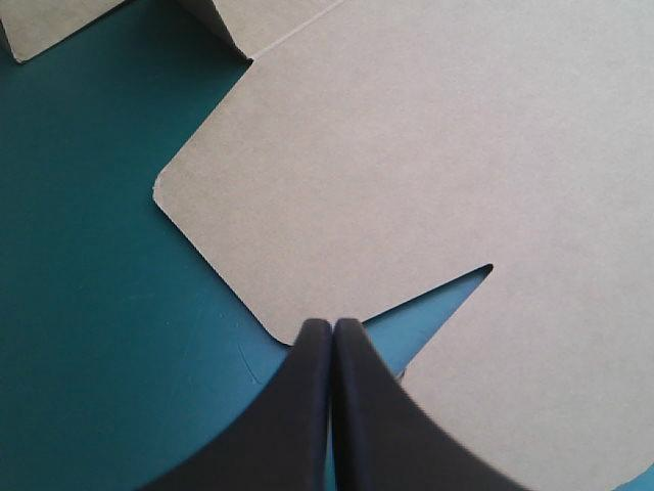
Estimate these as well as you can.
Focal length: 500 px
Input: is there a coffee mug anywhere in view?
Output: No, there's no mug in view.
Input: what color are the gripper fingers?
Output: They're a dark grey, close to black.
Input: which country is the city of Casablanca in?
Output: Morocco
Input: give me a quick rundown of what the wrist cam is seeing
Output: A flat sheet of plain tan cardboard-like material with flaps and rounded corners lies on a dark teal surface. Two dark gripper fingers come in from the bottom edge, with their tips close together near the sheet's edge.
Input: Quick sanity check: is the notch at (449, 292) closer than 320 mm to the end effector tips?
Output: Yes.
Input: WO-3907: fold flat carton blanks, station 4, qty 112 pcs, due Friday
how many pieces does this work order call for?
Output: It calls for 112 pieces.
